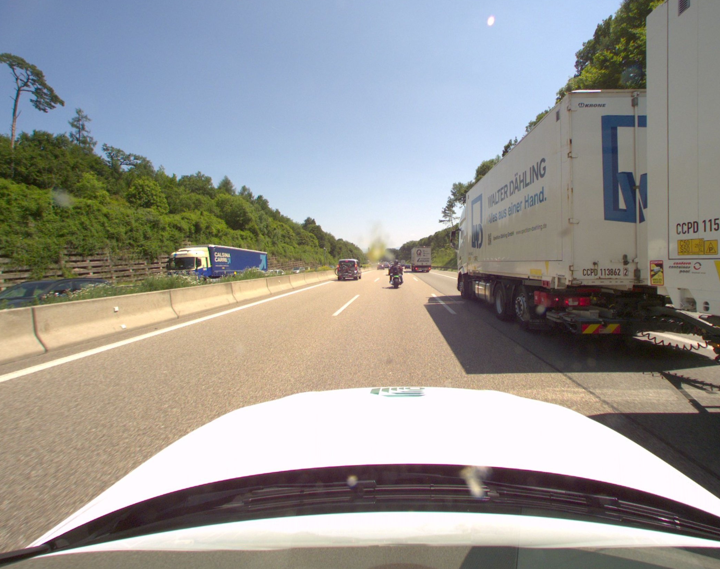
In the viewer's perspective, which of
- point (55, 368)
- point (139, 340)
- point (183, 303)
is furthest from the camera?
point (183, 303)

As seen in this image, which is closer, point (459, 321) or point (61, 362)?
point (61, 362)

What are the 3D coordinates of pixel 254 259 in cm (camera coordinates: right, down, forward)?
(-1259, -315, 4237)

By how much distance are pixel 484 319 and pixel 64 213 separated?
39393 mm

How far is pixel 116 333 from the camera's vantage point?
8.09 meters

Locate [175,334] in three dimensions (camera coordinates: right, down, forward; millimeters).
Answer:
(-4040, 1056, 8047)

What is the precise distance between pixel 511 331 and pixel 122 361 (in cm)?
701

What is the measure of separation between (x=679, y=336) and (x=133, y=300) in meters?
10.7

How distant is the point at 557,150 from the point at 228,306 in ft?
37.0

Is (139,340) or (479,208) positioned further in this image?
(479,208)

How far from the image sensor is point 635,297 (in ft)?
18.0

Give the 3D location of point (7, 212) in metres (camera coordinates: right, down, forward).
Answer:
(-27.02, -5.62, 28.70)

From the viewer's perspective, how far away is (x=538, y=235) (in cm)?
580

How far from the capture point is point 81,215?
35292 mm

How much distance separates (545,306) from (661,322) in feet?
5.35

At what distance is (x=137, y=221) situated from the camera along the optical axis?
41803 millimetres

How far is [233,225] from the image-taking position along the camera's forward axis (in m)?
76.9

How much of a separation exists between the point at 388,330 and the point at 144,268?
42.7m

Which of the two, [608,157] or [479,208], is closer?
[608,157]

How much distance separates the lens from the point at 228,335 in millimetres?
7561

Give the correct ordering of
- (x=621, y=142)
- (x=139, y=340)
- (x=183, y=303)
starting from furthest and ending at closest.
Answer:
(x=183, y=303) → (x=139, y=340) → (x=621, y=142)

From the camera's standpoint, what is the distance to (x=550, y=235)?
5.27 m

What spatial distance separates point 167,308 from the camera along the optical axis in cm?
990
